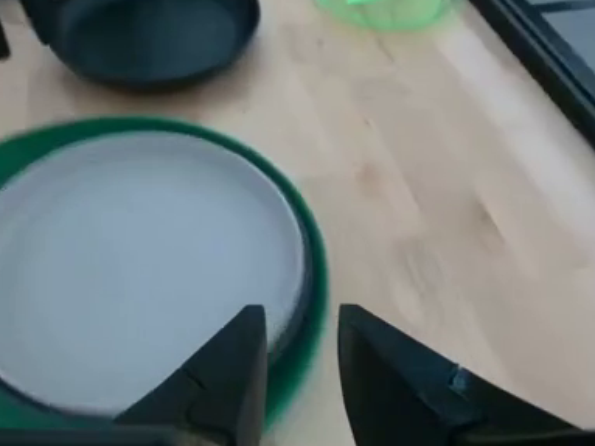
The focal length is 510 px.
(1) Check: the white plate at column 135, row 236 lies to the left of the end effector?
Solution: Yes
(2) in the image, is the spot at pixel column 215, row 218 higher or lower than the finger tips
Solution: Higher
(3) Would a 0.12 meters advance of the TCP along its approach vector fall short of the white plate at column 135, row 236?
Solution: Yes
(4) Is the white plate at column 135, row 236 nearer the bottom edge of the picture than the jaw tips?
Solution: No
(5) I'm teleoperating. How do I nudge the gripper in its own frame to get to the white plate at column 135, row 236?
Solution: 0.081 meters to the left / 0.050 meters down / 0.187 meters forward
